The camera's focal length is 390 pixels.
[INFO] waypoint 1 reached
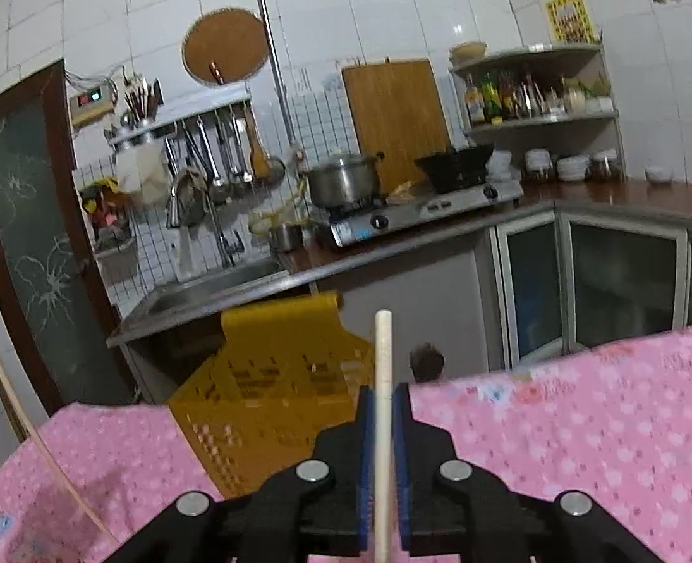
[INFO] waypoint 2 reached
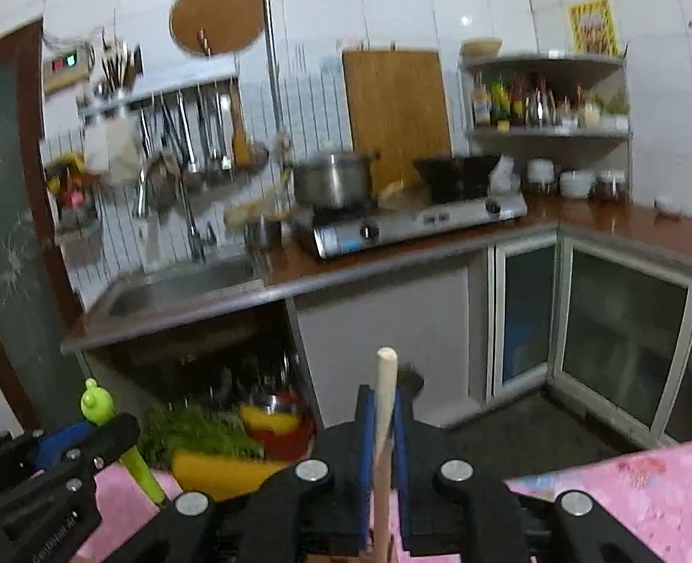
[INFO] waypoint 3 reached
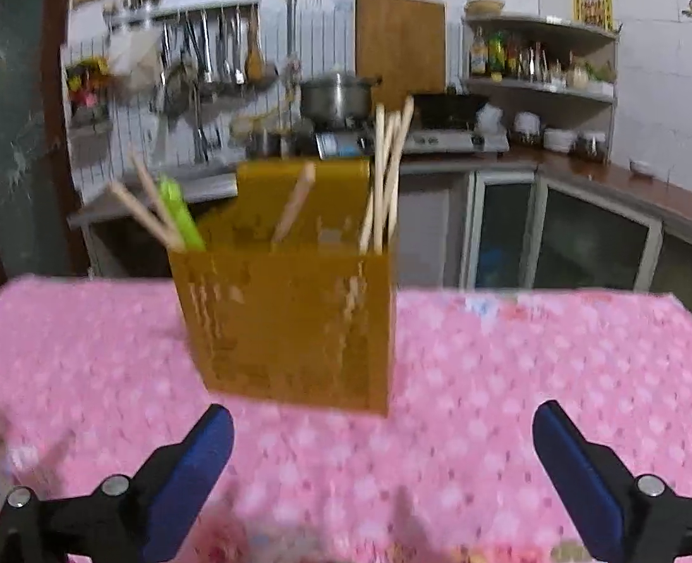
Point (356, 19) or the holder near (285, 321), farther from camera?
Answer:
point (356, 19)
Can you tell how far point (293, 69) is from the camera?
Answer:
134cm
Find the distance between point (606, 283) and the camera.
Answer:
108cm
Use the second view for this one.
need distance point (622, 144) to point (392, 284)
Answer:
121cm
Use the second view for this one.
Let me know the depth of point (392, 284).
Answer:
108cm
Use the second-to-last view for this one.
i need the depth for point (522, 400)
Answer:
140cm
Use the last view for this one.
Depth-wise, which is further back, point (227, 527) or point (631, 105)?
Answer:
point (631, 105)
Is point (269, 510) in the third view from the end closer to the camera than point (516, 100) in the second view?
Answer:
yep
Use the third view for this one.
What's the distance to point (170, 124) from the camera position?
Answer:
131cm
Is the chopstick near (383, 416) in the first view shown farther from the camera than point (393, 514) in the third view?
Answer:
nope
